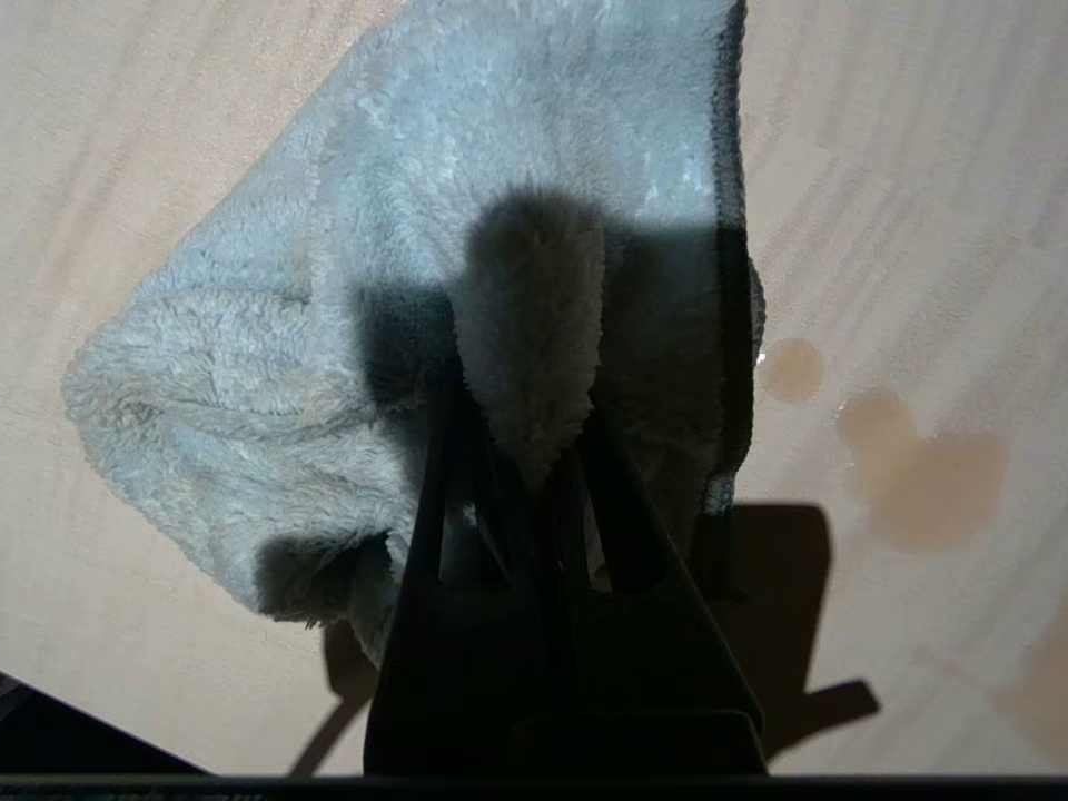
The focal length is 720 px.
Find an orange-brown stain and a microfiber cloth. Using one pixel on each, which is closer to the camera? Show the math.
Orange-brown stain: at (925, 480), depth ≈ 17.0 cm
Microfiber cloth: at (307, 337), depth ≈ 13.8 cm
Comparison: 13.8 < 17.0
Closer to the camera: microfiber cloth
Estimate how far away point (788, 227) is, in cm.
15.8
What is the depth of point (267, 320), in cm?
14.0
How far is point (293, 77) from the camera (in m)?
0.16
